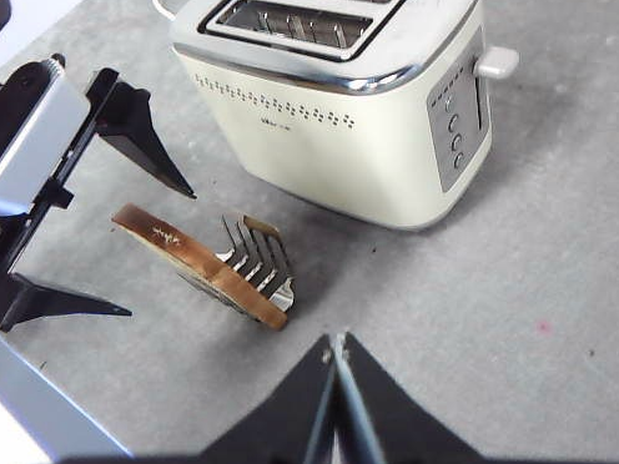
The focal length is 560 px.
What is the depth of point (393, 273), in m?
0.486
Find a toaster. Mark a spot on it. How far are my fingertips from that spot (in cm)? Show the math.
Where the fingertips would meet: at (341, 375), depth ≈ 12.3 cm
Toaster: at (340, 64), depth ≈ 38.0 cm
Ahead = object depth - fingertip depth = 38.0 - 12.3 = 25.7 cm
Right of the fingertips ≈ 0.1 cm
Down from the fingertips ≈ -14.8 cm
Straight-line distance = sqrt(ahead^2 + right^2 + down^2) = sqrt(25.7^2 + 0.1^2 + (-14.8)^2) = 29.7 cm
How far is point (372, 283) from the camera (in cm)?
48.6
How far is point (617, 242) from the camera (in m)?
0.447
